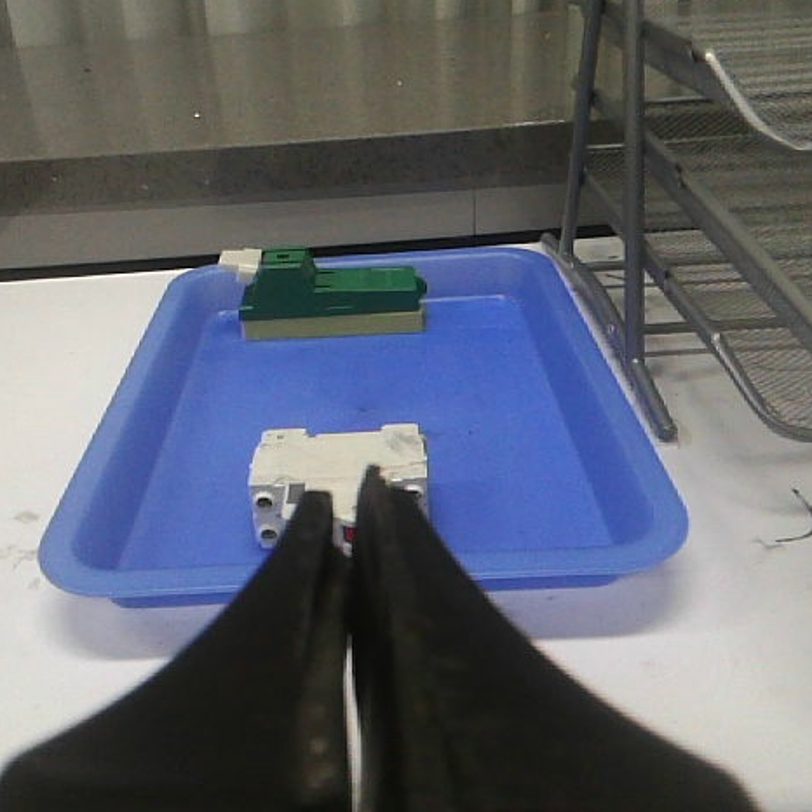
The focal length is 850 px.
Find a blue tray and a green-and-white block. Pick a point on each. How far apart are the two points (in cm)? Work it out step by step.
Blue tray: at (375, 412), depth: about 47.1 cm
Green-and-white block: at (324, 298), depth: about 54.5 cm
Offset in the image plane: about 7.4 cm
Depth offset = 54.5 - 47.1 = 7.4 cm
Total distance = sqrt(offset in the image plane^2 + depth offset^2) = sqrt(7.4^2 + 7.4^2) = 10.5 cm
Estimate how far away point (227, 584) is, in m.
0.320
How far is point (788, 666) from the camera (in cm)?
30.6
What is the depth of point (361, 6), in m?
1.206
